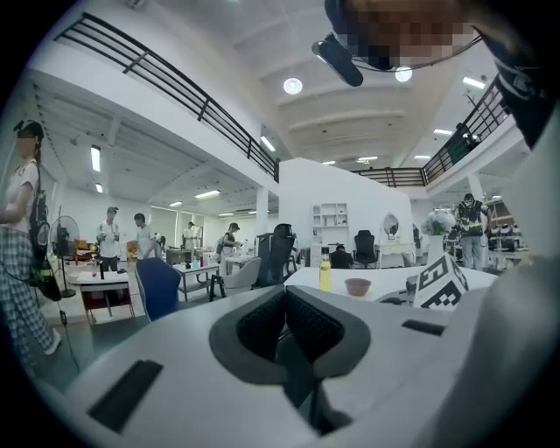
Prompt: Which has more distance from the camera: point [186, 169] or point [186, 268]?
Response: The farther one is point [186, 169].

Prompt: Which has more distance from the camera: point [389, 265] or point [167, 150]?
Response: The farther one is point [389, 265].

Prompt: Which has more distance from the camera: point [254, 136] or point [314, 141]?
Response: The farther one is point [314, 141].

Prompt: camera to point [374, 218] distance pls
(in feet)
Response: It's 10.3ft away.

Prompt: Distance, point [186, 169] to point [314, 141] (feet)?
Response: I'd say 19.8ft.

Prompt: I'd like to know the distance between point [167, 150] and point [374, 218]. (in feet)
Response: Close to 16.4ft.

